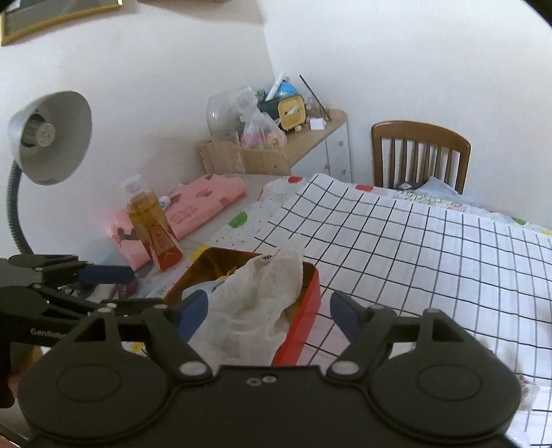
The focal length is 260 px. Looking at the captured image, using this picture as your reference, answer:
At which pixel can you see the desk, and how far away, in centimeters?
(244, 204), 61.8 centimeters

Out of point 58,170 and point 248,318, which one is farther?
point 58,170

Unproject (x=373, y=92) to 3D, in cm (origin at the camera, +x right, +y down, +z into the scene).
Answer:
(45.3, -62.7, 93.9)

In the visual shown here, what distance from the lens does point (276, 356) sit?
23.3cm

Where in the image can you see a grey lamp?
(51, 138)

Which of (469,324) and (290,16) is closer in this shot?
(469,324)

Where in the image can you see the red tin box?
[303,310]

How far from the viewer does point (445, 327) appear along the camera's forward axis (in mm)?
71

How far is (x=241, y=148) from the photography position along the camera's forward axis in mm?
738

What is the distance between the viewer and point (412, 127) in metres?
0.866

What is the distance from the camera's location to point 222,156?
778 mm

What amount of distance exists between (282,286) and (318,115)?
38.08 inches

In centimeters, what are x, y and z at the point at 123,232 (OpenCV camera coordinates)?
(-36.8, -0.6, 56.9)

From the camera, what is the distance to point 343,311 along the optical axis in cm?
11.2

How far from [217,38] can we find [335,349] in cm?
107.6

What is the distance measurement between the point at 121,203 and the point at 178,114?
34.6 cm

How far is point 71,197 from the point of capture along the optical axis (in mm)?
518

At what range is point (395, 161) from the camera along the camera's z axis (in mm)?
1051

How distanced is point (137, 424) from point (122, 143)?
761 mm

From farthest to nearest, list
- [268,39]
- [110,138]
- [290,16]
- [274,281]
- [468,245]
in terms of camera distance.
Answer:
[268,39] > [290,16] > [110,138] > [468,245] > [274,281]
